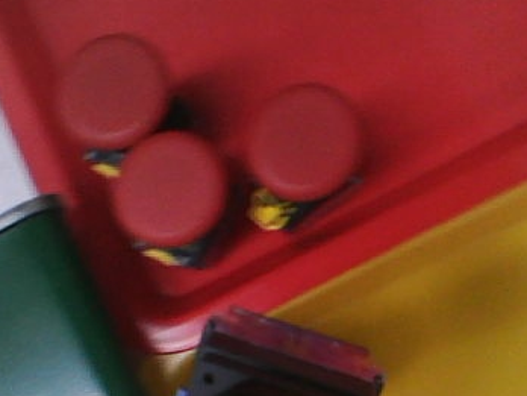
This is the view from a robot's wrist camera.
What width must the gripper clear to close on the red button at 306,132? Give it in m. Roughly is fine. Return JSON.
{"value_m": 0.04}

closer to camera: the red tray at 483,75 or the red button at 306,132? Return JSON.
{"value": "red button"}

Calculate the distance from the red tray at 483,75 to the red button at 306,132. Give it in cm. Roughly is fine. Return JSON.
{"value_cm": 12}

